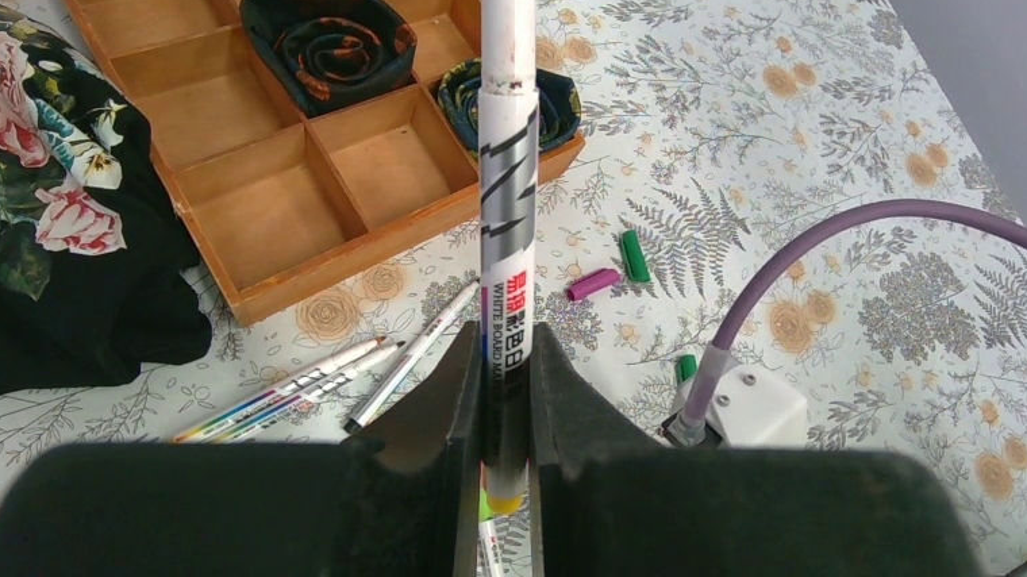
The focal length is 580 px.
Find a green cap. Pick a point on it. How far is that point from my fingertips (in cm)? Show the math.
Where the fingertips would meet: pixel (507, 334), depth ~ 14.9 cm
Green cap: pixel (634, 256), depth ~ 45.1 cm
Ahead = object depth - fingertip depth = 45.1 - 14.9 = 30.2 cm
Right of the fingertips ~ 9.3 cm
Down from the fingertips ~ -2.1 cm
Straight-line distance = sqrt(ahead**2 + right**2 + down**2) = sqrt(30.2**2 + 9.3**2 + (-2.1)**2) = 31.7 cm
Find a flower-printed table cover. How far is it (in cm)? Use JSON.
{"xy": [820, 91], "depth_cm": 61.0}
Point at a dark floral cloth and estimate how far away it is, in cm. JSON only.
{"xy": [38, 185], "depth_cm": 30.7}
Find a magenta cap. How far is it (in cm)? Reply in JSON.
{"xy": [593, 283], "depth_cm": 43.1}
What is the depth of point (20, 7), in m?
0.385
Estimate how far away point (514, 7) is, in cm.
8.5
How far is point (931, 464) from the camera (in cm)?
47.7
